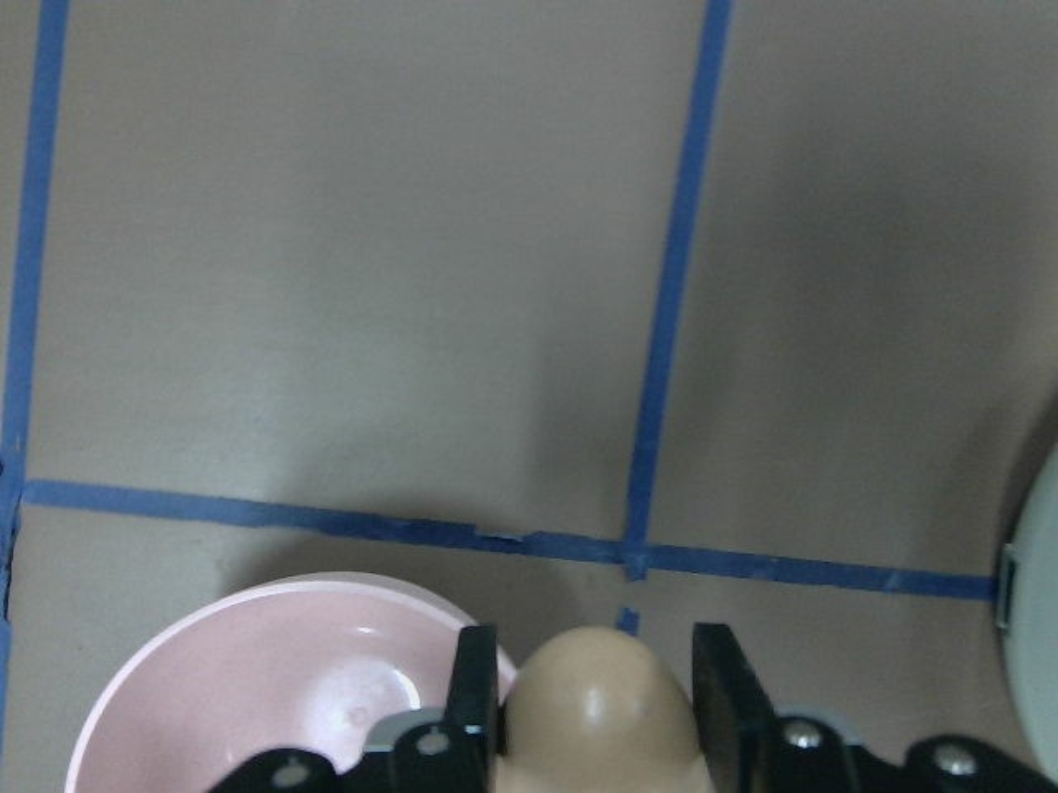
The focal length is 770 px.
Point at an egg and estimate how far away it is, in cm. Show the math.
Pixel: (600, 719)
Edge pixels: (506, 710), (690, 710)
Span in the image = 690 - 506 = 184 px
Real span ≈ 3.5 cm
Distance = focal length · real span / span in the image = 770 · 3.5 / 184 = 14.6 cm
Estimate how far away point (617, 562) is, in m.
0.302
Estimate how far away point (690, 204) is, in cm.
29.3
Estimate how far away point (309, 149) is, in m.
0.284
